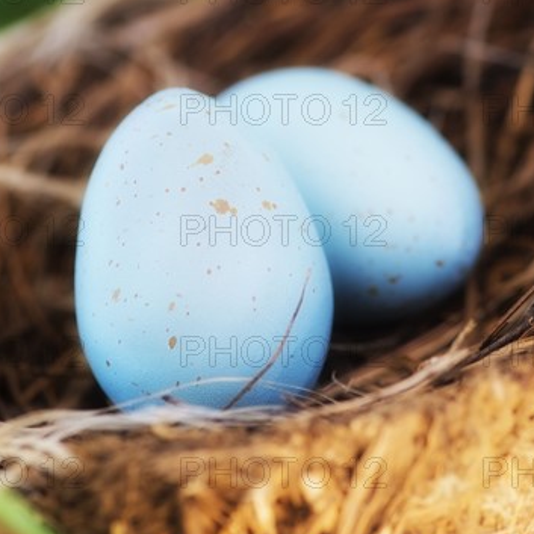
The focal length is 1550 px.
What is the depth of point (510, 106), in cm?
16.3
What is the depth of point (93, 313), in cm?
13.3
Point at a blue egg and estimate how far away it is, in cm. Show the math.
Pixel: (197, 265)
Opposite edges: (155, 96), (233, 404)
Span in the image = √((233 − 155)² + (404 − 96)²) = 318 px
Physical span ≈ 2.7 cm
Depth = focal length × physical span / span in the image = 1550 × 2.7 / 318 = 13.2 cm
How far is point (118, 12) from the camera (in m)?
0.18
